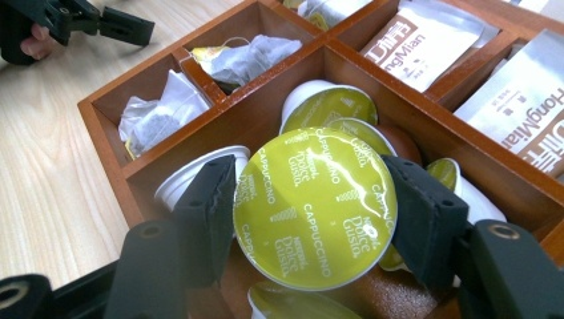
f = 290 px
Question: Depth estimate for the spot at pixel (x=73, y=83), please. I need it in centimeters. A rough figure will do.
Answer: 26cm.

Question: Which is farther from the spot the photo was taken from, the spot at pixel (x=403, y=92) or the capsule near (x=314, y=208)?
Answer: The spot at pixel (x=403, y=92).

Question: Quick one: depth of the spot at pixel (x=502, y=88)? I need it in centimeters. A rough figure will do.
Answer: 13cm.

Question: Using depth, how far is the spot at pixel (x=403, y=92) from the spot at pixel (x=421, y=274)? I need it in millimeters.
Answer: 82mm.

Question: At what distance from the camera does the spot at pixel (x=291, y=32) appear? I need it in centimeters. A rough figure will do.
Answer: 17cm.

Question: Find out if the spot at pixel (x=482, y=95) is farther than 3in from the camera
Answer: Yes.

